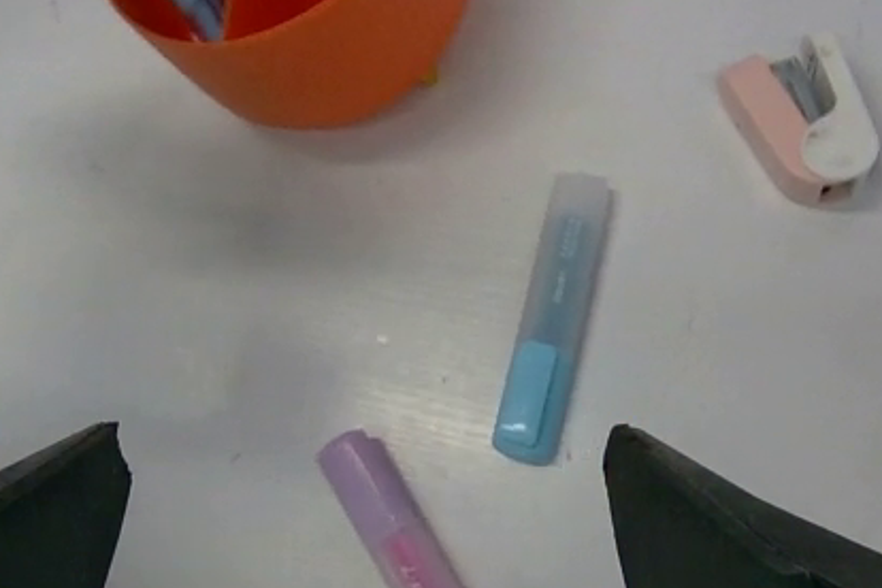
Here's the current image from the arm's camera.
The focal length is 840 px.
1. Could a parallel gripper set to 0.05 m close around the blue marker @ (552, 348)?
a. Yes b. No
a
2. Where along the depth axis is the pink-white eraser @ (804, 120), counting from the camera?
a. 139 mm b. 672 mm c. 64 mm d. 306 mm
d
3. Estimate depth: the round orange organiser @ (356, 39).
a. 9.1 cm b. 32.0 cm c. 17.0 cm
b
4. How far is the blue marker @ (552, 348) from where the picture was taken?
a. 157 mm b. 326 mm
b
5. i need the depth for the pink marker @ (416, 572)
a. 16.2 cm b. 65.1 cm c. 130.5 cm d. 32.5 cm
d
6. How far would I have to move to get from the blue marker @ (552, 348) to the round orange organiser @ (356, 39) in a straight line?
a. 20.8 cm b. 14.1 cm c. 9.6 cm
b
